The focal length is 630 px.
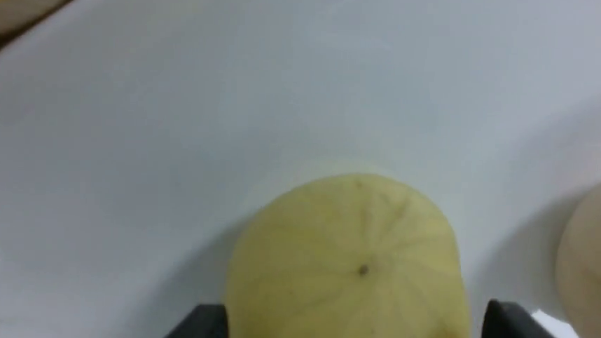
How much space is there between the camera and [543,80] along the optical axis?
0.15 meters

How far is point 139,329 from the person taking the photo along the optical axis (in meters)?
0.15

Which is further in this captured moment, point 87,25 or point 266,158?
point 266,158

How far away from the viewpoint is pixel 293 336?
113 mm

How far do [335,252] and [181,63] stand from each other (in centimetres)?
5.5

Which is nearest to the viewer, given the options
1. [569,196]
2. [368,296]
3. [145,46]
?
[368,296]

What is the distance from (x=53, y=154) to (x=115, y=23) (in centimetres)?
3.2

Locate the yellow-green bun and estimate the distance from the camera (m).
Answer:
(355, 275), 0.113 m

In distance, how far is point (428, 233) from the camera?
120 millimetres

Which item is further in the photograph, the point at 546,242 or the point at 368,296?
the point at 546,242

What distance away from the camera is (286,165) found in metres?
0.15

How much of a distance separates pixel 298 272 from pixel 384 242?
17 mm

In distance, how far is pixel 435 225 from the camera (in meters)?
0.12

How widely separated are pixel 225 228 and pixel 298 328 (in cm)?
4.3

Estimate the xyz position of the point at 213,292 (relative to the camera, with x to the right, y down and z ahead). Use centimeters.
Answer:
(-2.1, 2.9, 15.1)

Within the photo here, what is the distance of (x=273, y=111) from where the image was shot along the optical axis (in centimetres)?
14.6

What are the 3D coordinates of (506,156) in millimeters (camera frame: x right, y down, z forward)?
(51, -3, 156)

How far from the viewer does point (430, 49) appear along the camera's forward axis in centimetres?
14.8
